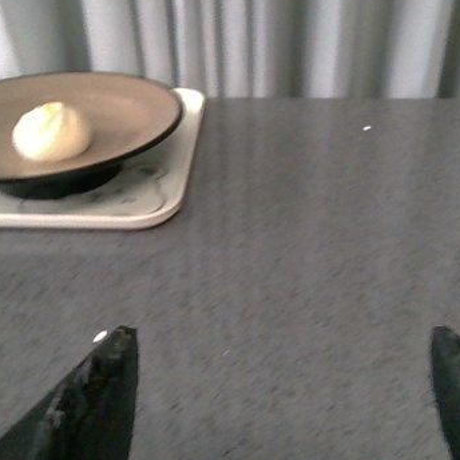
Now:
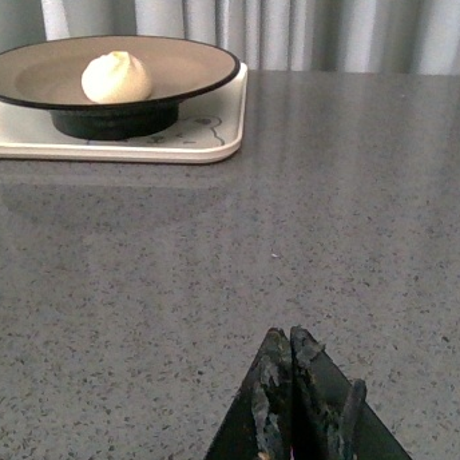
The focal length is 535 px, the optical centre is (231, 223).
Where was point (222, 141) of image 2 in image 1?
[164, 199]
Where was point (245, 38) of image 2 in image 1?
[202, 61]
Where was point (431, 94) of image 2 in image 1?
[398, 124]
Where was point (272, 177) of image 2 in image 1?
[211, 244]
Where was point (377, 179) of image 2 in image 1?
[325, 243]
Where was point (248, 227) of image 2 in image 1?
[174, 317]
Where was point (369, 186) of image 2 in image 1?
[315, 253]
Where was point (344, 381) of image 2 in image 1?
on the gripper
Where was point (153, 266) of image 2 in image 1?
[63, 375]
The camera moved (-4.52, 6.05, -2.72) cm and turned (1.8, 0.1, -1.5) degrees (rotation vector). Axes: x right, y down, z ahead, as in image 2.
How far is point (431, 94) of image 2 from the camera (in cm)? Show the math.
In image 1: (398, 124)
Lens distortion: small
Corrected for the turn = (398, 124) rotated by (-1.8, -0.1, 1.5) degrees = (398, 146)
Parallax in y = 146 - 94 = 52 px
Pixels from centre = 146 - 223 = -77 px
Depth = (focal length * move down - pixels from centre * move ahead) / parallax = (535 * 6.05 - (-77) * (-2.72)) / 52 = (3236.75 - 209.44) / 52 = 3027.31 / 52 = 58.2 cm
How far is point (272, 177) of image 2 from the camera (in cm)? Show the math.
In image 1: (211, 244)
Lens distortion: small
Corrected for the turn = (211, 244) rotated by (-1.8, -0.1, 1.5) degrees = (209, 260)
Parallax in y = 260 - 177 = 83 px
Pixels from centre = 260 - 223 = 37 px
Depth = (focal length * move down - pixels from centre * move ahead) / parallax = (535 * 6.05 - 37 * (-2.72)) / 83 = (3236.75 - (-100.64)) / 83 = 3337.39 / 83 = 40.2 cm
